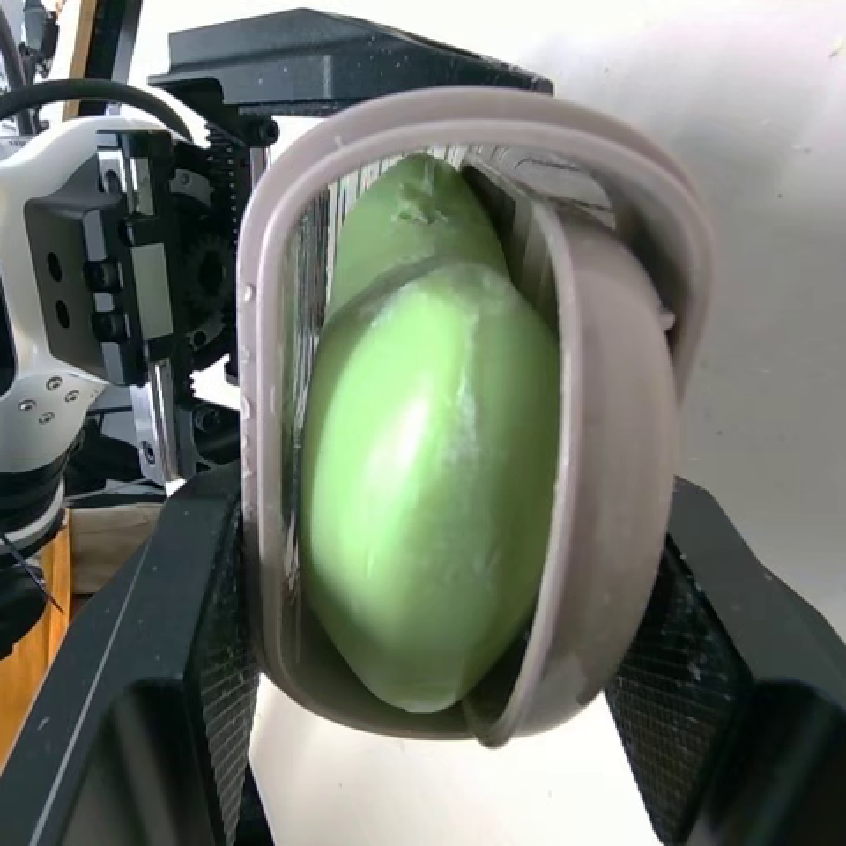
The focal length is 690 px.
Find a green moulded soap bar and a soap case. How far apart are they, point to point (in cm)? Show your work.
Green moulded soap bar: at (429, 450), depth: about 5.7 cm
Soap case: at (598, 215), depth: about 7.0 cm
Offset in the image plane: about 3.0 cm
Depth offset = 7.0 - 5.7 = 1.3 cm
Total distance = sqrt(offset in the image plane^2 + depth offset^2) = sqrt(3.0^2 + 1.3^2) = 3.3 cm
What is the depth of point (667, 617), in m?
0.07
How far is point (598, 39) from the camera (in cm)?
17.5
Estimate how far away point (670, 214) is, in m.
0.06
